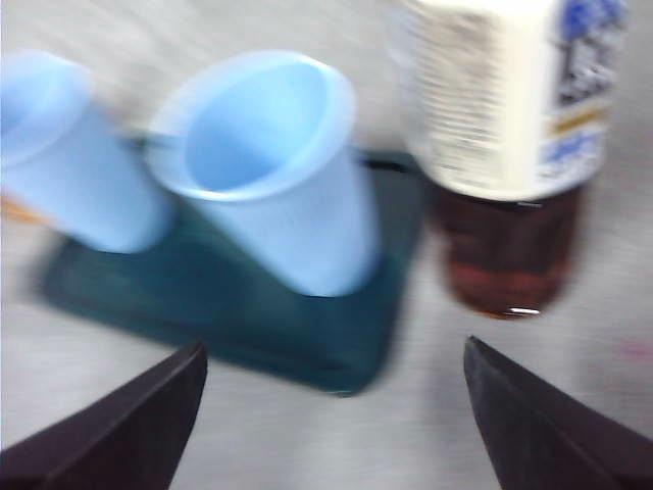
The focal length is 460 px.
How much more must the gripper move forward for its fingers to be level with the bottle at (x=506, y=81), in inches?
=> 0.7 in
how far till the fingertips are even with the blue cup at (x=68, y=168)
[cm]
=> 14.8 cm
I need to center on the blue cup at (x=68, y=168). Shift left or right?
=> Left
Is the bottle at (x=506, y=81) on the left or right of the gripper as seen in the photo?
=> Right
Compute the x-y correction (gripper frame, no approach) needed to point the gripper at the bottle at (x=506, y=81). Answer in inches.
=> Right: 1.7 in, up: 2.7 in
